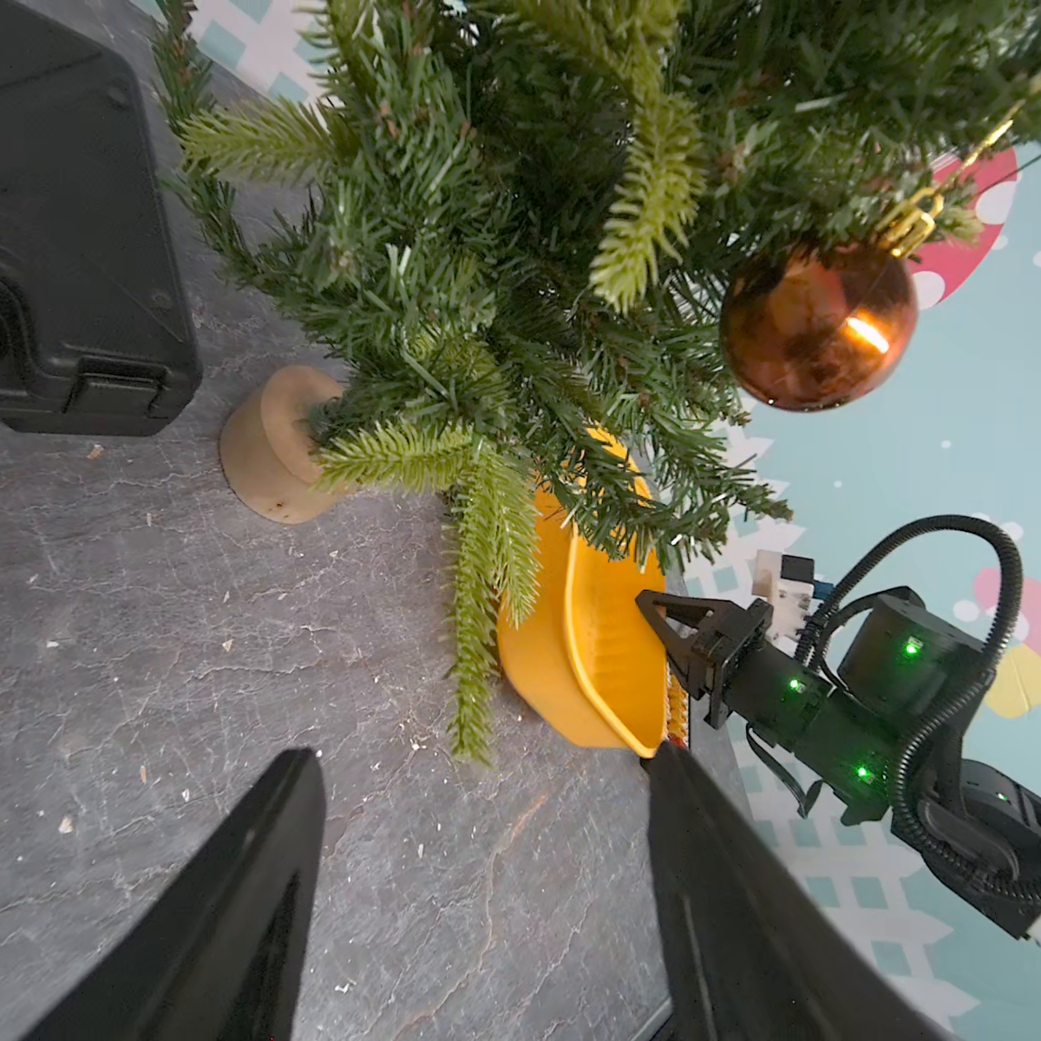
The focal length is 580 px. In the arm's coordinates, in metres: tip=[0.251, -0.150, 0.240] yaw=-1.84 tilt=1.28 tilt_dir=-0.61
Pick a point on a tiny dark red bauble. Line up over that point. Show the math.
Tiny dark red bauble: at (818, 323)
Spot straight below the gripper: (30, 921)
Gap right in the image ≈ 0.049 m
Gap up in the image ≈ 0.107 m
Image right, in the arm's axes = (cos(yaw), sin(yaw)) = (cos(-1.84), sin(-1.84)) = (-0.266, -0.964)
Image up, in the arm's axes = (-sin(yaw), cos(yaw)) = (0.964, -0.266)
Move = gap right × image right + gap up × image up = 0.049 × (-0.266, -0.964) + 0.107 × (0.964, -0.266) = (0.090, -0.076) m
New position = tip + move = (0.251, -0.150) + (0.090, -0.076) = (0.341, -0.226) m
Length of the move = √(0.090² + (-0.076)²) = 0.118 m
Lined up before moving (within 0.02 m)? 0.118 ≥ 0.02, so no
